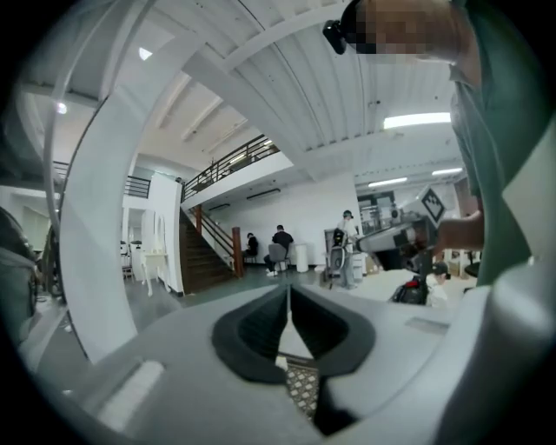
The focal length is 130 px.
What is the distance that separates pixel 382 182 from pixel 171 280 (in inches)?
251.47

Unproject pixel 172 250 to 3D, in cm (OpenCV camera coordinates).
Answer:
(-202.1, 50.7, 199.6)

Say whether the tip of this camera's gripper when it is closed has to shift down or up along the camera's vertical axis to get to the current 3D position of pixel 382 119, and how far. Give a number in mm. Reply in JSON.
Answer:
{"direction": "up", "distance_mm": 1859}

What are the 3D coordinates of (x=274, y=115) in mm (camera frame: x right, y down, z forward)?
(-105, -1545, 1575)

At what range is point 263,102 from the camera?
4.369 feet

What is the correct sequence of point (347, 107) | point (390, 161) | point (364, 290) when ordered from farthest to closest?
point (390, 161)
point (364, 290)
point (347, 107)

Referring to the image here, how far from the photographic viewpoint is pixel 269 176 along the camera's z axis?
121.19 inches

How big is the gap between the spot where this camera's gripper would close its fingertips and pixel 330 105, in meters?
2.360

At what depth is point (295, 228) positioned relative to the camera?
4138 mm

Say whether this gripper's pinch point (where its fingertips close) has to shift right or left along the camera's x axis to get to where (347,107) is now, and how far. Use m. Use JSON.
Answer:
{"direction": "right", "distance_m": 0.969}

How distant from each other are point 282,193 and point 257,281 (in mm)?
2838

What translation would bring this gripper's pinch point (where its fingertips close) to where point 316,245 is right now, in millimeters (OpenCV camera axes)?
(1018, 614, 3738)

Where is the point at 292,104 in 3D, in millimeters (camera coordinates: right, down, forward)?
(139, -1658, 1476)

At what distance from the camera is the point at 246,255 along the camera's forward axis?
4.355m

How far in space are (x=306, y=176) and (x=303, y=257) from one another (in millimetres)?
2398

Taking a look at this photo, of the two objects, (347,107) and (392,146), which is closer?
(347,107)

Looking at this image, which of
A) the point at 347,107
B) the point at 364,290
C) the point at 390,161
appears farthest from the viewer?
the point at 390,161

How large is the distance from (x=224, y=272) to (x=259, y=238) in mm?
1671

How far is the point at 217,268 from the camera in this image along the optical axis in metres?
3.265

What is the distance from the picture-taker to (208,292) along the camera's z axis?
7.585 feet

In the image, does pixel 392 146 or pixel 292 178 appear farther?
pixel 292 178

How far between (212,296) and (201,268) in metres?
1.076

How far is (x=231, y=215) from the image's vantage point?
200.15 inches

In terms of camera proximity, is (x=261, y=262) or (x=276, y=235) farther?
(x=261, y=262)

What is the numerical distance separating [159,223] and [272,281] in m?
2.940

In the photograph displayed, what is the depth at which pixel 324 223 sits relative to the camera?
3810mm

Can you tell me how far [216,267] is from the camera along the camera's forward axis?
3333 millimetres
